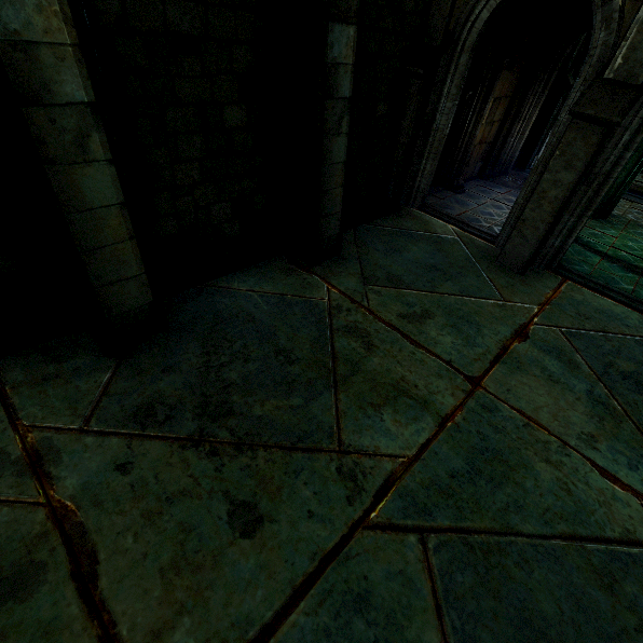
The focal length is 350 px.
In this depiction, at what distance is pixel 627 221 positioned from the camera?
1026 cm

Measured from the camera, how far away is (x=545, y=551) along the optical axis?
2.92m

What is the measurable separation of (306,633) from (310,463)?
1.20 meters

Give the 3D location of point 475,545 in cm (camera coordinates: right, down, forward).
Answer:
(130, 189, 289)

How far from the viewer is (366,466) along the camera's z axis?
3290mm

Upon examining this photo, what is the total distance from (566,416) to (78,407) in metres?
5.34

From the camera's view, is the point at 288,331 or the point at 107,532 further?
the point at 288,331

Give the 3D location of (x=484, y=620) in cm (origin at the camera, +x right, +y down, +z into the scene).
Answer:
(121, 220, 251)

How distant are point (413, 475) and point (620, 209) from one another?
1378 centimetres

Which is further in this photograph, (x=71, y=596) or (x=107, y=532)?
(x=107, y=532)

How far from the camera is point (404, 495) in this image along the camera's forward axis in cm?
313

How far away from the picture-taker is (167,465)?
3065 millimetres

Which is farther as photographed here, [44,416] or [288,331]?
[288,331]

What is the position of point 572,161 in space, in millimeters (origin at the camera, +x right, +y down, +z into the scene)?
(3881, -2477, 5320)

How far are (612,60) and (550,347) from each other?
4087 millimetres

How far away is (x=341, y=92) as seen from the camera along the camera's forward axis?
4.58m

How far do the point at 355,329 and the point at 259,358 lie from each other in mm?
1401

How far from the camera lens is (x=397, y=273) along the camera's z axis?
19.7 feet

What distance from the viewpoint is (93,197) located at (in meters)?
3.13

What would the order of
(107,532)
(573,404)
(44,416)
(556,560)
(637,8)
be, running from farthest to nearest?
(637,8)
(573,404)
(44,416)
(556,560)
(107,532)

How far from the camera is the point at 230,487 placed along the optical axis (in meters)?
2.99

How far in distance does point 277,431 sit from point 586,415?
3.69m

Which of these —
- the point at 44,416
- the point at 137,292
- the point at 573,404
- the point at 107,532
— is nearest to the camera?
the point at 107,532
